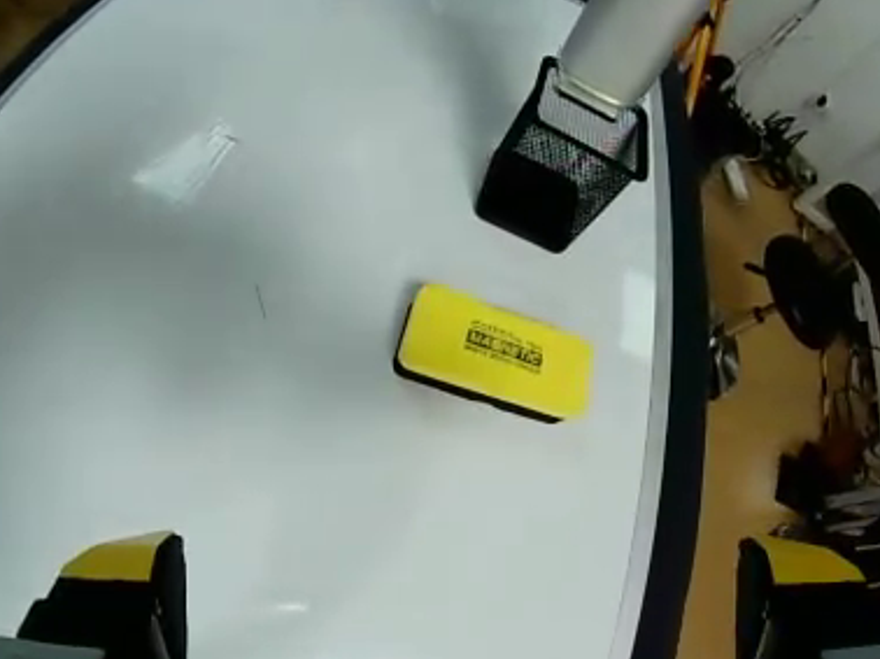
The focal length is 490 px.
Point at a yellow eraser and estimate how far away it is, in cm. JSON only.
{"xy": [473, 350], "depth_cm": 26.7}
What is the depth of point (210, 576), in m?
0.201
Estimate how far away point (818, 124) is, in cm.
208.1
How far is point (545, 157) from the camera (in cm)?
27.0
